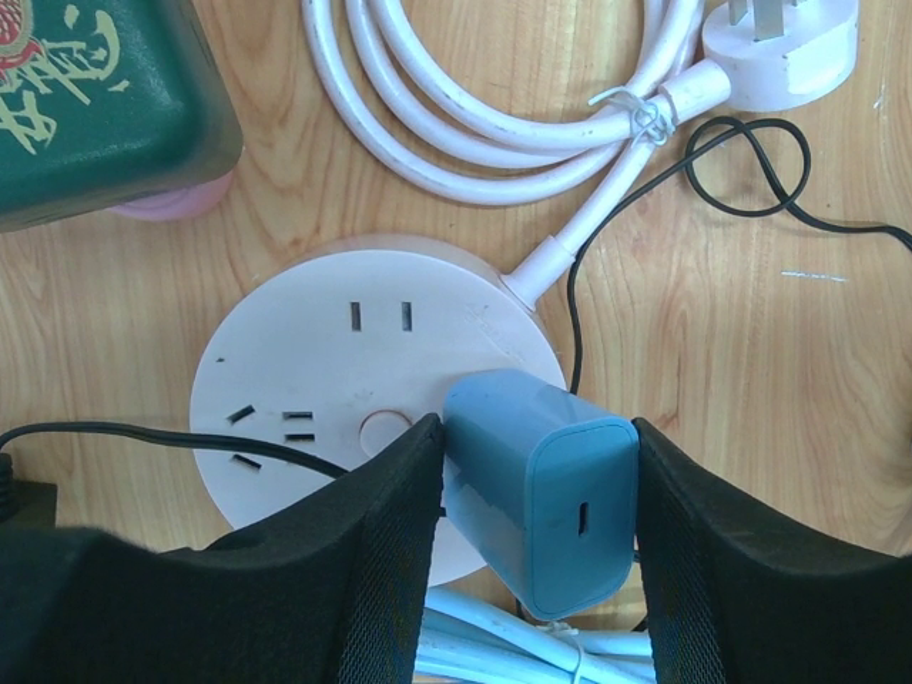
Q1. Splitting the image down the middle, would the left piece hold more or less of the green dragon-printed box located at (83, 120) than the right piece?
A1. more

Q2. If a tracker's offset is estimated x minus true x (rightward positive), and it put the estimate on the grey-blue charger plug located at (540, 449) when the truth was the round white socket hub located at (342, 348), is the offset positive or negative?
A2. positive

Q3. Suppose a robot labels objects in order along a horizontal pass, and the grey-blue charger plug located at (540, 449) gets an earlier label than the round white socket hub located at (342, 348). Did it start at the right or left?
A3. right

